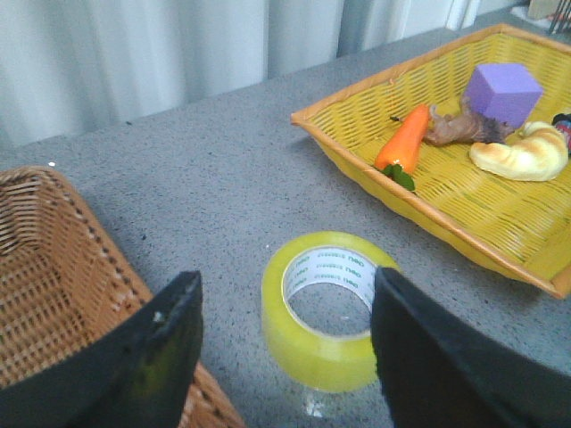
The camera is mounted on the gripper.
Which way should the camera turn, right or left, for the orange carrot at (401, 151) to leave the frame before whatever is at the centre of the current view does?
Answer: left
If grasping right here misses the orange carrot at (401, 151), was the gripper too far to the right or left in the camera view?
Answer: left
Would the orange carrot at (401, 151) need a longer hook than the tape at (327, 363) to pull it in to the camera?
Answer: yes
